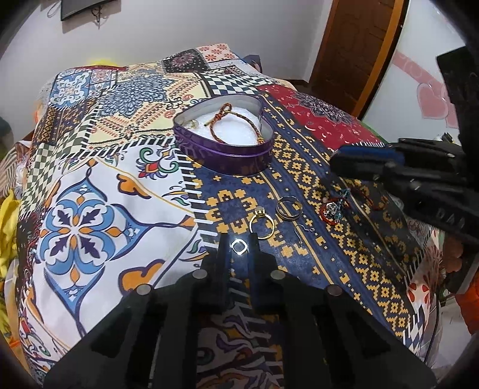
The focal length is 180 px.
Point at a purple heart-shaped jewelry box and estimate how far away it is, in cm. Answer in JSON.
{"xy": [218, 157], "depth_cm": 15.3}
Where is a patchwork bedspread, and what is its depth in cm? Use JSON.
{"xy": [117, 212], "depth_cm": 11.4}
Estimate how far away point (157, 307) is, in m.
0.06
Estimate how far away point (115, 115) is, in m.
0.19
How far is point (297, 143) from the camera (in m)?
0.19
